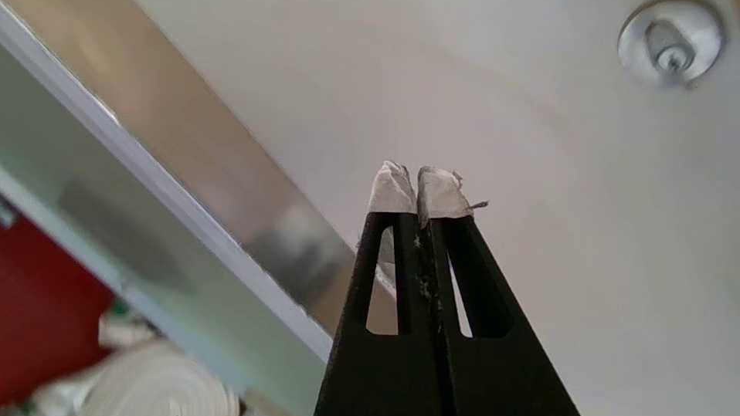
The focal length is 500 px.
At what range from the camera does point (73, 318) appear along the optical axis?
712 millimetres

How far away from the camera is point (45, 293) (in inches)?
27.31

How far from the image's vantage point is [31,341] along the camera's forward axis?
0.675 m

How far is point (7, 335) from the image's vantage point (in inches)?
25.93

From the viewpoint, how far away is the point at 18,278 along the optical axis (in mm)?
675

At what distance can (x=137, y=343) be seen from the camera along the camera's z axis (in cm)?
66.6

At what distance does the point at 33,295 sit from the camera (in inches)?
26.88
